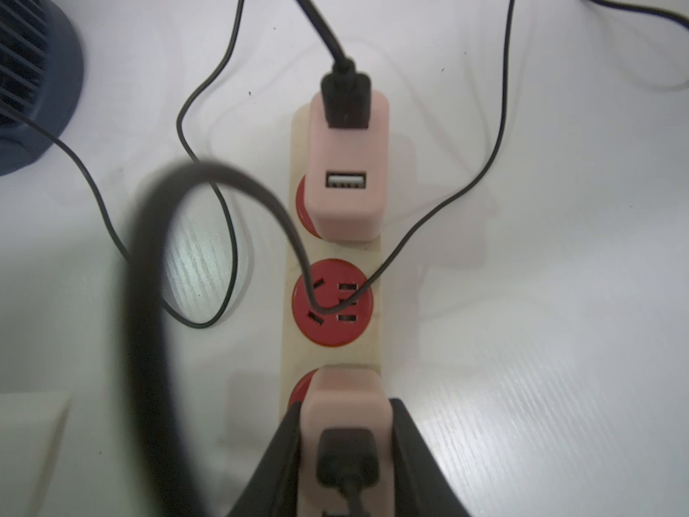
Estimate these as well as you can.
Point <386, 342> lies at roughly 15.2 cm from the camera.
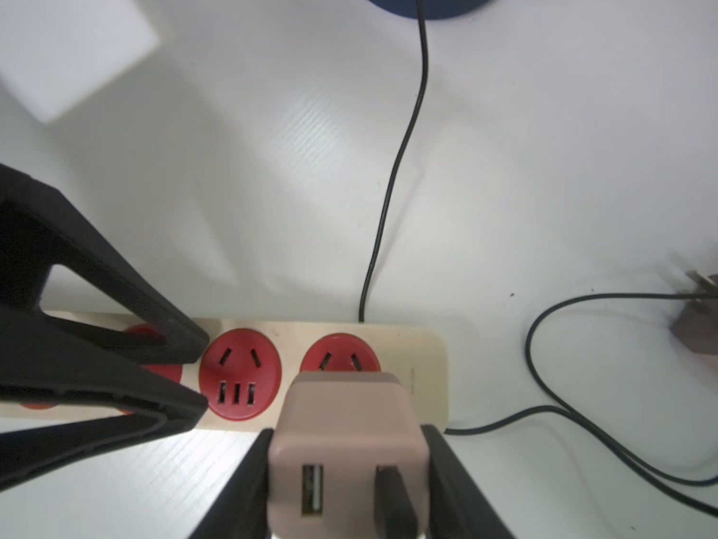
Point <366, 367> lies at roughly 13.8 cm from the camera.
